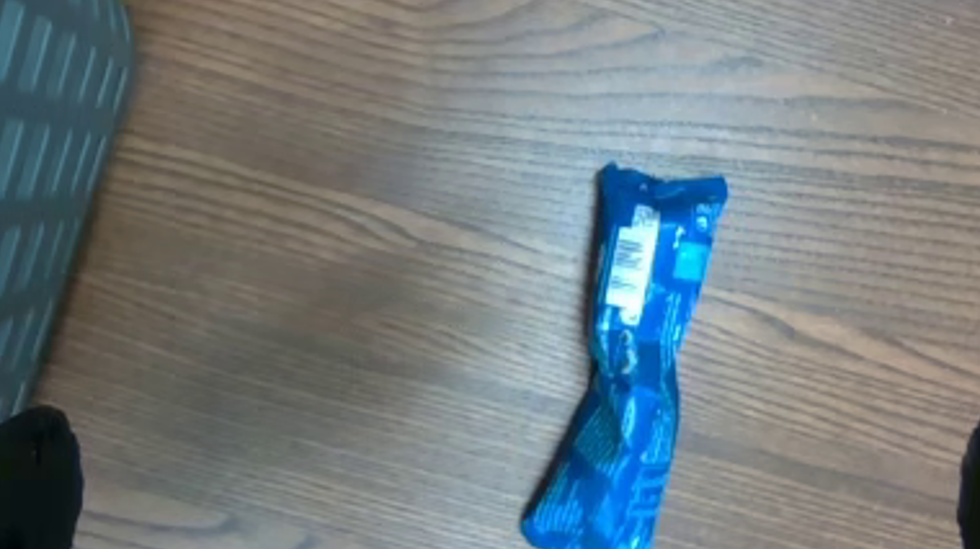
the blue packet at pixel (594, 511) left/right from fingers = right: 3.9 cm
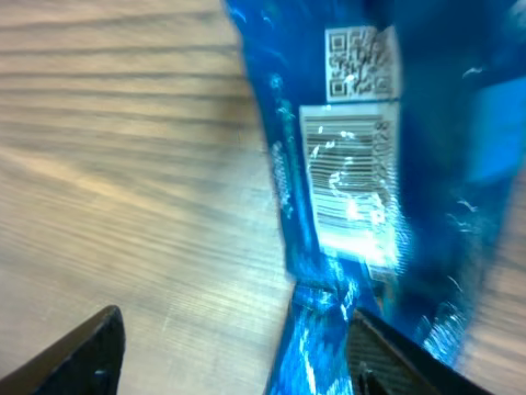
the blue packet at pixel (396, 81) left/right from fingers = right: 3.8 cm
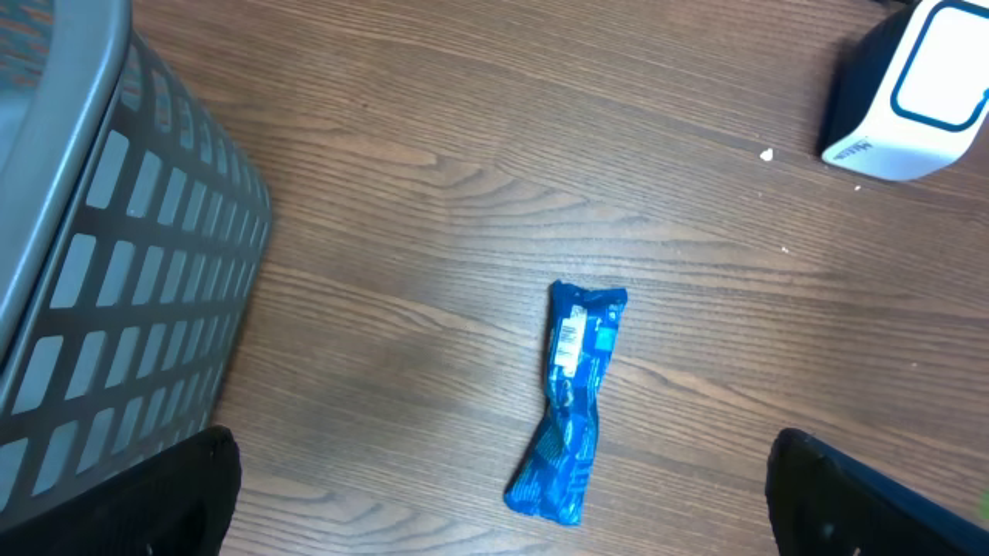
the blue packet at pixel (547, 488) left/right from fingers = right: 3.9 cm
